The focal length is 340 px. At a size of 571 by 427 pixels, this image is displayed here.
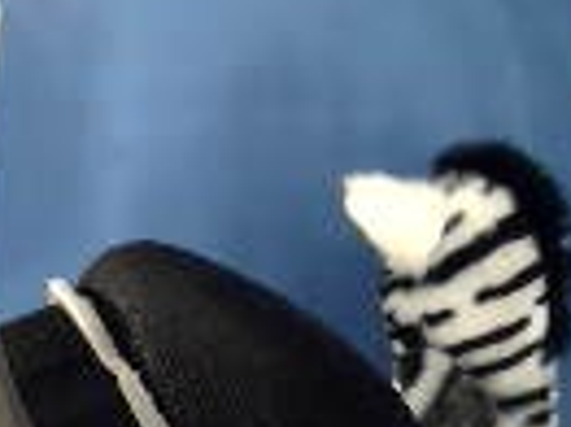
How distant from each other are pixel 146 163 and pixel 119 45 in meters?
0.09

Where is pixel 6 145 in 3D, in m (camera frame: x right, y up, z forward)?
(-0.228, 0.059, 0.216)

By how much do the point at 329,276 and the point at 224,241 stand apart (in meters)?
0.06

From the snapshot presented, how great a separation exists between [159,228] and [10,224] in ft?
0.46

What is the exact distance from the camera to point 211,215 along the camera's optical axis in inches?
8.28

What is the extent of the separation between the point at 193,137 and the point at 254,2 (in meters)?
0.10

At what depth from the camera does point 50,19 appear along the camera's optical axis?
0.703ft

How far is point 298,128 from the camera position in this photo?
0.681 ft

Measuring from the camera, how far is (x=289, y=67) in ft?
0.68

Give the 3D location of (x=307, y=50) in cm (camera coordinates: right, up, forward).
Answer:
(2.0, 9.5, 20.7)

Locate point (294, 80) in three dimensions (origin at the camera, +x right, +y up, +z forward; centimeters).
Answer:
(1.0, 7.7, 20.7)

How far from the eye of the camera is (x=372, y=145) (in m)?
0.21

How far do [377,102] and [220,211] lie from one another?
0.365ft

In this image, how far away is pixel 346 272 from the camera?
0.21 m

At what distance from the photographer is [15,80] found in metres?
0.21

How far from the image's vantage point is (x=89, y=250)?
8.44 inches

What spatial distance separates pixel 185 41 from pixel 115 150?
0.296 feet

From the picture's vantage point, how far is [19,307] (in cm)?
22.0
